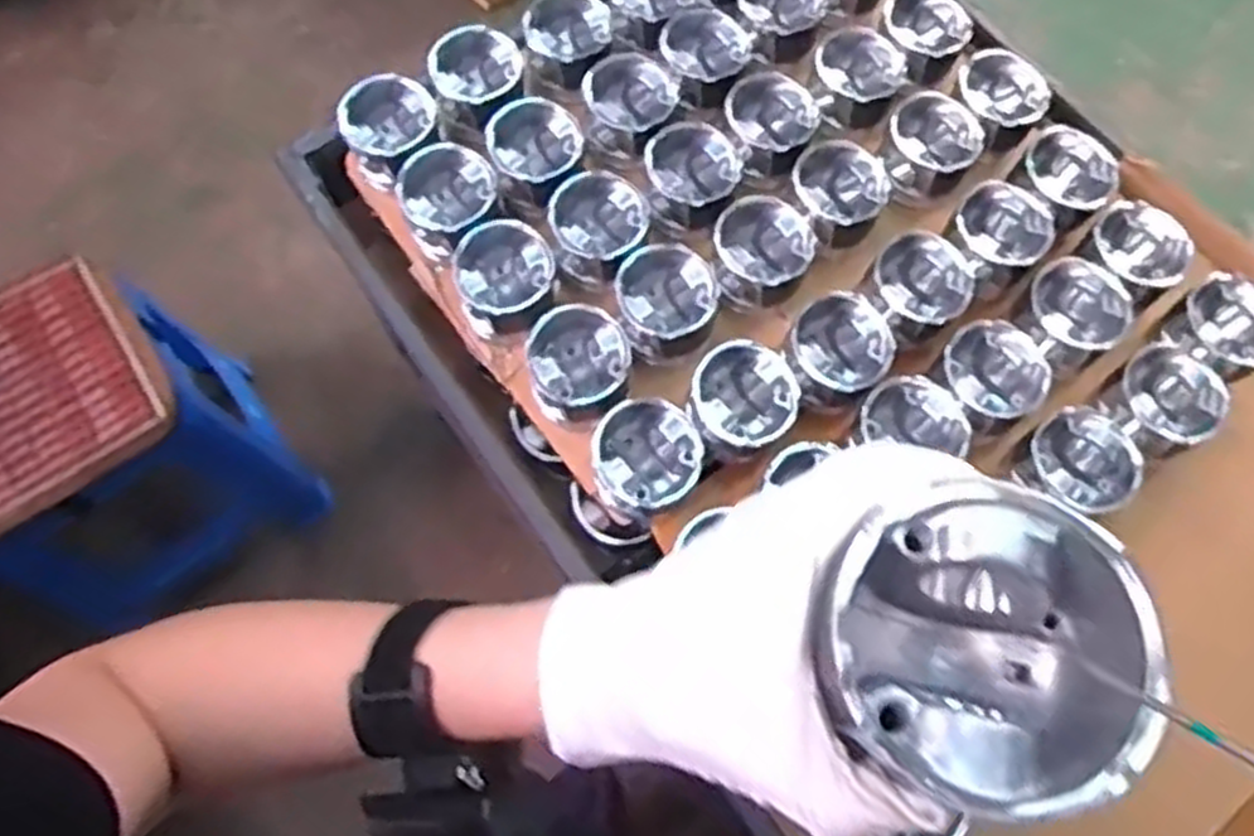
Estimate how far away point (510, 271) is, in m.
0.87
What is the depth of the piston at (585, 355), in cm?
89.3
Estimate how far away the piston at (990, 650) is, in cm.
29.9
